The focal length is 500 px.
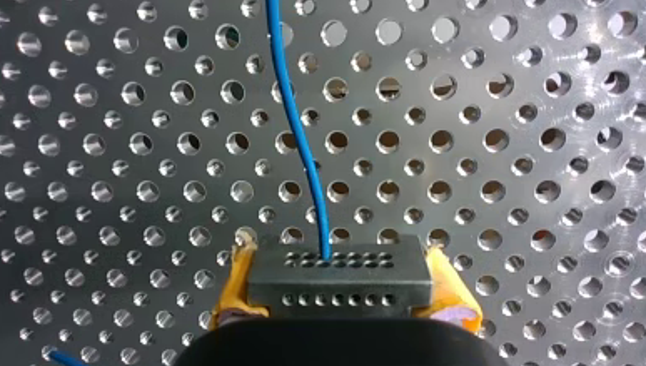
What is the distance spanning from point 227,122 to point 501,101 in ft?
0.344

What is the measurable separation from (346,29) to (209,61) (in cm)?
5.5

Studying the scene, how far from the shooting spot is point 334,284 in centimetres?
11.5

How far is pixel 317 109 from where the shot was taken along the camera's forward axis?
0.195 m

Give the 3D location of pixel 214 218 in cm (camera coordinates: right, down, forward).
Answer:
(-4.6, 1.5, 21.2)

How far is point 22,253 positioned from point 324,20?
0.168 m

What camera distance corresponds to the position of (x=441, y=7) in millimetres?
180

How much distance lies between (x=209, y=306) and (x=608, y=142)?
0.177 m

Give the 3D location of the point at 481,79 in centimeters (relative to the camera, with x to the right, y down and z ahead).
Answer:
(5.8, -3.8, 18.5)

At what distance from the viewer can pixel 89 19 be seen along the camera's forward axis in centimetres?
19.6

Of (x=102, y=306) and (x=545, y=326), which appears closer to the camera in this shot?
(x=545, y=326)

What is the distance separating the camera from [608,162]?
18.7 centimetres

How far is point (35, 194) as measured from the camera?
219mm

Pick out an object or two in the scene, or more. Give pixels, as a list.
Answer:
- black connector (339, 273)

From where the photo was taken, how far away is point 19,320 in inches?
9.36

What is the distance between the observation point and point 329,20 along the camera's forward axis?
18.6 cm

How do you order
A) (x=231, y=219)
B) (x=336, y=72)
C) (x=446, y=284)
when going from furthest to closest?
(x=231, y=219) → (x=336, y=72) → (x=446, y=284)
